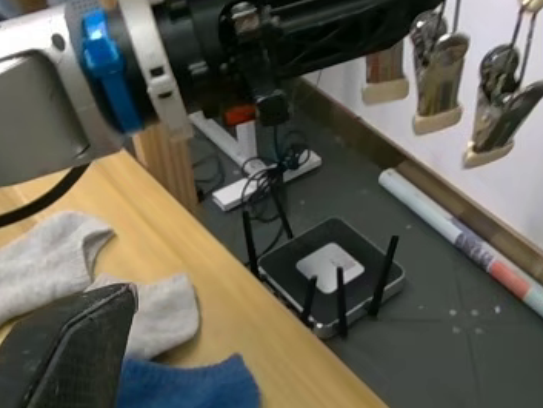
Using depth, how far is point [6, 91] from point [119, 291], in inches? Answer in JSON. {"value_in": 6.5}
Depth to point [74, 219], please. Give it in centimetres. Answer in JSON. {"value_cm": 50.1}
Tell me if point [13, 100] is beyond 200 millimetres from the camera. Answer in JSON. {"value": true}
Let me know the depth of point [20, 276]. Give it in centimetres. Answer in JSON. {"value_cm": 46.3}
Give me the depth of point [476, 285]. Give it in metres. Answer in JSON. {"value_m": 1.144}
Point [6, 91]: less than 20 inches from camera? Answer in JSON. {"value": true}
